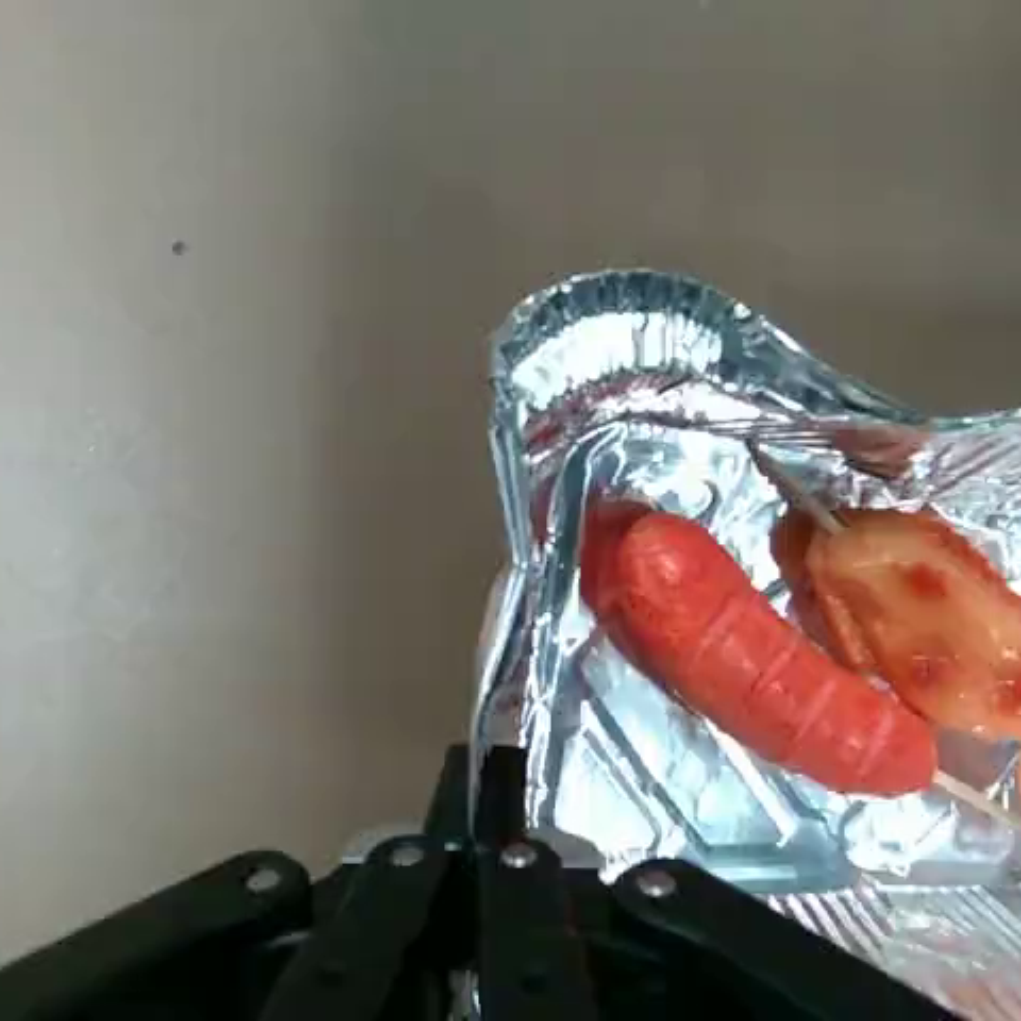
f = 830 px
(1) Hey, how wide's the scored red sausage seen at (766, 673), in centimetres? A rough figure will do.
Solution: about 3 cm
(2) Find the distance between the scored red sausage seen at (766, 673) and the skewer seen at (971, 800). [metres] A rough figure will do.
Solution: about 0.08 m
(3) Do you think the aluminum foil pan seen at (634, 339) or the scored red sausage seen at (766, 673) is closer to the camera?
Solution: the aluminum foil pan
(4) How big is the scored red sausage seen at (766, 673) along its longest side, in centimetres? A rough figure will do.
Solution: about 10 cm
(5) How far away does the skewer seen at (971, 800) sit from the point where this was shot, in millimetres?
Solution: about 218 mm
